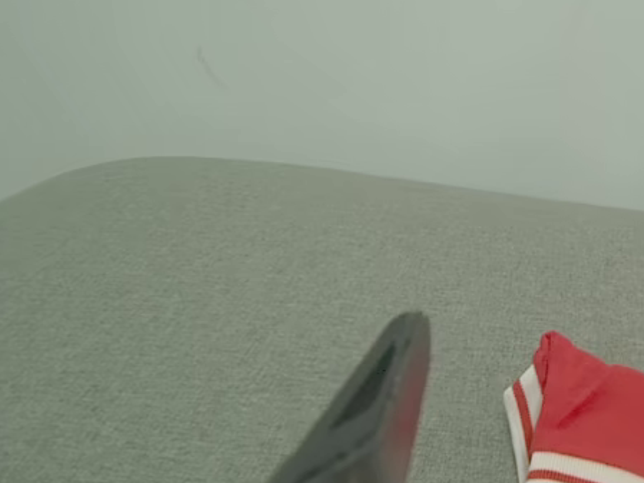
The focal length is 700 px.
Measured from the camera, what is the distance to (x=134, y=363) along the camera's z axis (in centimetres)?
31.2

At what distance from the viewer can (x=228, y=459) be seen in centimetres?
25.7

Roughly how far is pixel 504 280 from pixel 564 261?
0.042 m

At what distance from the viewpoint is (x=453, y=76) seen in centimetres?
60.3

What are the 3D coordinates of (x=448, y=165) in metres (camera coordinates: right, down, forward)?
(0.111, -0.070, 0.637)

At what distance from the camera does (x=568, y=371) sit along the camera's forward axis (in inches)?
9.31

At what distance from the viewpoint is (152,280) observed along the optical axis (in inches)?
14.57

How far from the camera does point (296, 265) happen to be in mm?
372

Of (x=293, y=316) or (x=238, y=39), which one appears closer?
(x=293, y=316)

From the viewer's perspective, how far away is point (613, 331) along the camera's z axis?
0.975 feet

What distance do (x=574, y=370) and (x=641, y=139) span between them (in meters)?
0.406

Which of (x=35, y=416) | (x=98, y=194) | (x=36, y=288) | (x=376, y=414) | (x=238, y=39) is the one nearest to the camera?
(x=376, y=414)

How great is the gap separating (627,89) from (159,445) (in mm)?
469

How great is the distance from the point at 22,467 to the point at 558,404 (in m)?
0.183

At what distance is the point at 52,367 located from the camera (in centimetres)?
31.6

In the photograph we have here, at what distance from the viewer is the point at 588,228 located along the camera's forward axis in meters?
0.400

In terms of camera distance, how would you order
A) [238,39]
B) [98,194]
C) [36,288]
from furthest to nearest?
[238,39], [98,194], [36,288]

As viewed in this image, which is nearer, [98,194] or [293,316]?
[293,316]

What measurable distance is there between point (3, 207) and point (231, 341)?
21.3 centimetres

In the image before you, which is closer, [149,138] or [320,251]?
[320,251]

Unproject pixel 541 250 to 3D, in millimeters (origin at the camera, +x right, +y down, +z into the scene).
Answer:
(117, 3, 373)

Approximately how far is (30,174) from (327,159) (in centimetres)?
27.9

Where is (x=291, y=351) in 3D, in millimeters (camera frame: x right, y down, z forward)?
(-12, 46, 306)
